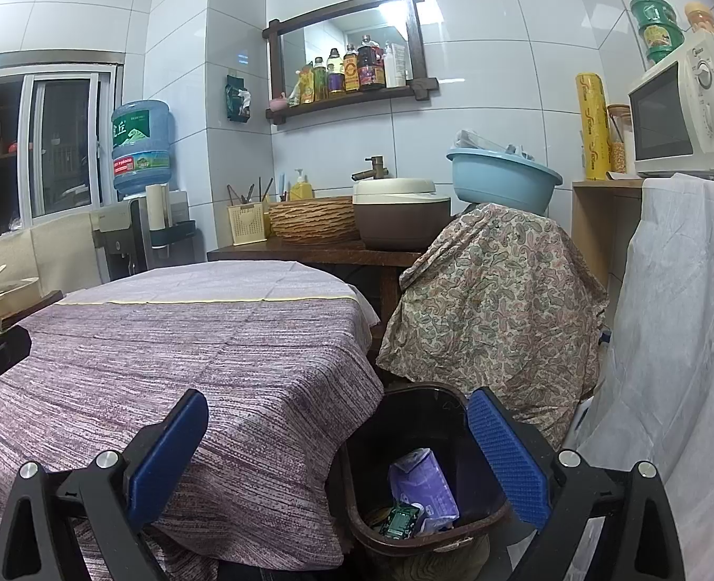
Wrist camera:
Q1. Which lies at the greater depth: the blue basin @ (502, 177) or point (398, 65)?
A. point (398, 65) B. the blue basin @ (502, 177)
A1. A

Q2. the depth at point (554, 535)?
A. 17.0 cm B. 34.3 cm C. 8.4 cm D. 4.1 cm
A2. D

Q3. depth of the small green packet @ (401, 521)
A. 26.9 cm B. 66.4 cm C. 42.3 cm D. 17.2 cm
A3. C

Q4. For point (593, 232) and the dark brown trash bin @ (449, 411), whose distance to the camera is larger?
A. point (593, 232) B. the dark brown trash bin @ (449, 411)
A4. A

